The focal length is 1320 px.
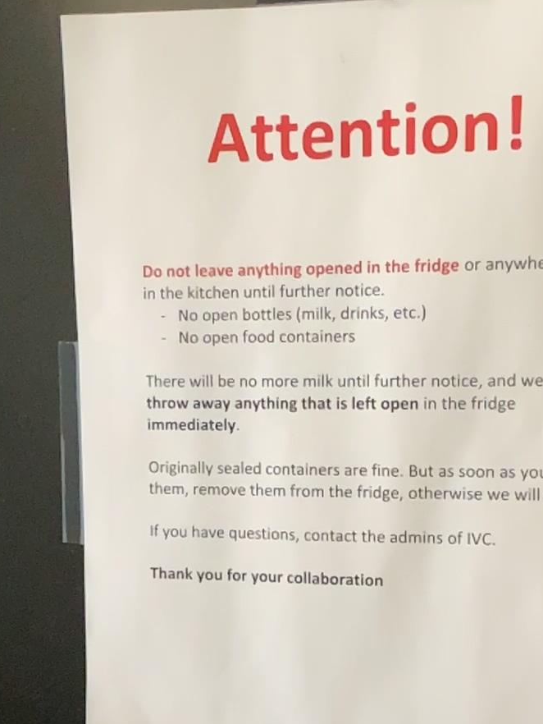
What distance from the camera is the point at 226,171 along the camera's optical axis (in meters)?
0.46

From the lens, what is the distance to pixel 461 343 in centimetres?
44

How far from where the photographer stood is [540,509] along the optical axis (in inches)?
17.3

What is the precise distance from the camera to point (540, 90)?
44cm

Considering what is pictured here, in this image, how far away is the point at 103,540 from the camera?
18.8 inches

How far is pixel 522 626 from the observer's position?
1.44 ft

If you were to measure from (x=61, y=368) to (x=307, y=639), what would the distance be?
0.43 ft

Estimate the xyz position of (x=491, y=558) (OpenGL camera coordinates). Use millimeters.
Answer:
(75, -67, -443)

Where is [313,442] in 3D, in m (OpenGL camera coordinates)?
(0.01, -0.03, -0.46)

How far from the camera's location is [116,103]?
470 millimetres

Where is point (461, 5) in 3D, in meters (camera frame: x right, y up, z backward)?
(0.06, 0.12, -0.44)

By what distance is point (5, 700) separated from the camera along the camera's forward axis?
492mm

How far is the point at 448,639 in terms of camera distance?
1.47 ft
